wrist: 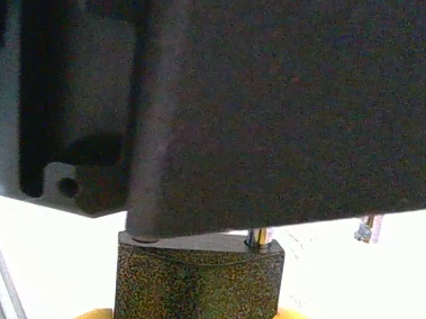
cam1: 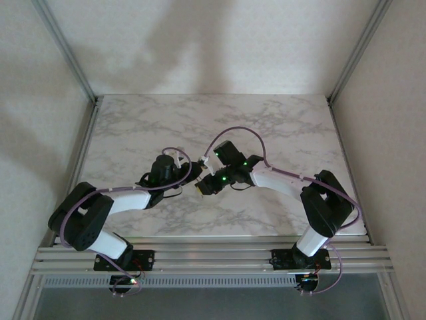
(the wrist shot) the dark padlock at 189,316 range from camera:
8 cm.
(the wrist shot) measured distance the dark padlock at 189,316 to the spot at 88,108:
4 cm.
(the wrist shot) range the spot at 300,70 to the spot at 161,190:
2 cm.
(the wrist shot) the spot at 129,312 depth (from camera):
8 cm.
